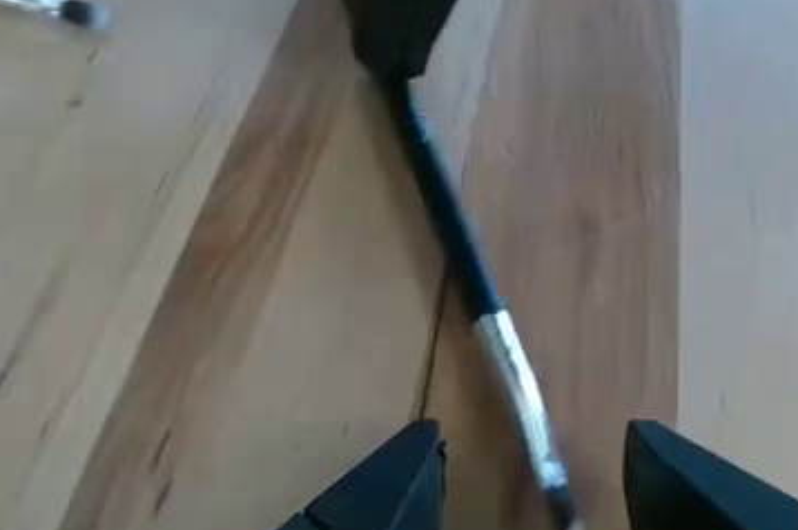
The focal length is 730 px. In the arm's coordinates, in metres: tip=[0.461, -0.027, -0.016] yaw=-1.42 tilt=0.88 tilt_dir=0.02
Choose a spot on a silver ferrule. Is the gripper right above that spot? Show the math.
Silver ferrule: at (493, 326)
Spot straight below the gripper: (544, 451)
Gap right in the image ≈ -0.008 m
Gap up in the image ≈ 0.019 m
Image right, in the arm's axes = (cos(yaw), sin(yaw)) = (cos(-1.42), sin(-1.42)) = (0.150, -0.989)
Image up, in the arm's axes = (-sin(yaw), cos(yaw)) = (0.989, 0.150)
Move = gap right * image right + gap up * image up = -0.008 * (0.150, -0.989) + 0.019 * (0.989, 0.150) = (0.018, 0.011) m
Target = tip + move = (0.461, -0.027) + (0.018, 0.011) = (0.479, -0.016) m
Length of the move = sqrt(0.018^2 + 0.011^2) = 0.021 m
Lined up (within 0.02 m)? 0.021 >= 0.02, so no
